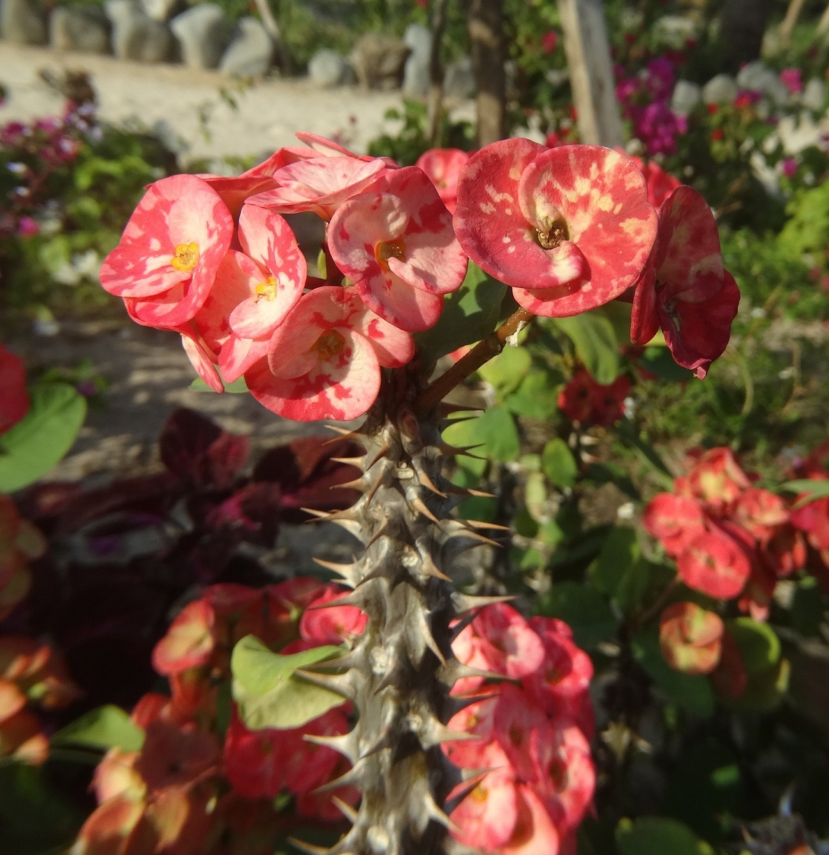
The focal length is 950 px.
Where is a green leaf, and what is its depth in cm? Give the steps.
Pixel: (278, 686)
Edge pixels: (231, 669), (344, 702)
Apparent size = sqrt((344 - 231)**2 + (702 - 669)**2) = 118 px
True size ~ 3.4 cm
Depth = focal length * true size / apparent size = 950 * 3.4 / 118 = 27.4 cm
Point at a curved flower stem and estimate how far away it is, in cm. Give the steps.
Pixel: (471, 361)
Edge pixels: (415, 411), (528, 311)
Apparent size = sqrt((528 - 415)**2 + (411 - 311)**2) = 151 px
True size ~ 3.4 cm
Depth = focal length * true size / apparent size = 950 * 3.4 / 151 = 21.4 cm
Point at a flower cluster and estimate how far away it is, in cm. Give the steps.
Pixel: (268, 284)
Edge pixels: (101, 273), (463, 273)
Apparent size = 463 - 101 = 362 px
True size ~ 7.5 cm
Depth = focal length * true size / apparent size = 950 * 7.5 / 362 = 19.7 cm
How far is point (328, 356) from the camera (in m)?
0.203
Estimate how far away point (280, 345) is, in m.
0.192
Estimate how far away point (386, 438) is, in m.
0.219
